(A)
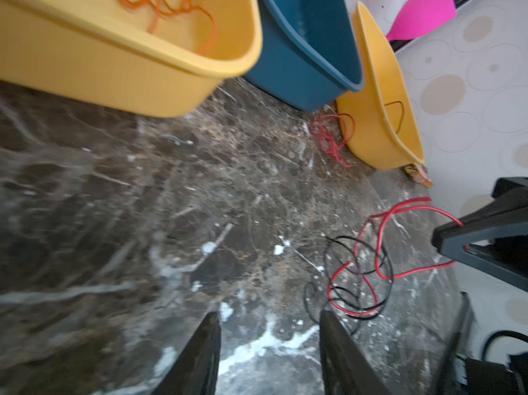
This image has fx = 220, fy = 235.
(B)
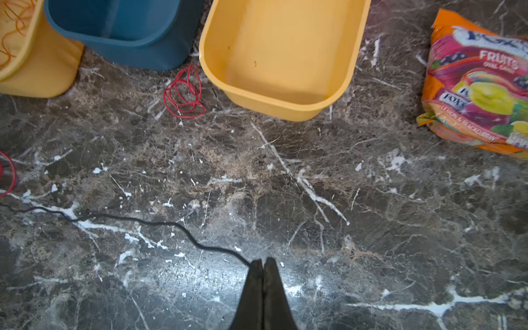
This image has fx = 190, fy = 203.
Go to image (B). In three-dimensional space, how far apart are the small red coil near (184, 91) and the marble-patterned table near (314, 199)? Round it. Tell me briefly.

About 0.23m, straight-line.

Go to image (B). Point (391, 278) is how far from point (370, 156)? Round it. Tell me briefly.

Best guess: 0.14m.

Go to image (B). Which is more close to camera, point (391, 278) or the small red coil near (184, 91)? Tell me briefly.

Looks like point (391, 278).

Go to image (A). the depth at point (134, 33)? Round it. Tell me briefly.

Maybe 0.08m.

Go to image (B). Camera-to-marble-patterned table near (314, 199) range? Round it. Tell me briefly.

I'd say 0.23m.

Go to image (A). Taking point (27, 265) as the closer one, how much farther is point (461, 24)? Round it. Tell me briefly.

The gap is 0.50m.

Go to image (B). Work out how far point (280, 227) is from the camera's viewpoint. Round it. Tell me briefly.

It's 0.23m away.

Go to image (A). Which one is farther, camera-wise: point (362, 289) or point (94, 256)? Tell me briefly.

The more distant is point (362, 289).

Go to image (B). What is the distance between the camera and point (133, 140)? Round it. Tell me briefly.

Looks like 0.26m.

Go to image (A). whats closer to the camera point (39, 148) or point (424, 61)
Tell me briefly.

Point (39, 148) is nearer.

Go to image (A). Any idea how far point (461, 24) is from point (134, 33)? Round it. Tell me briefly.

Somewhere around 0.88m.

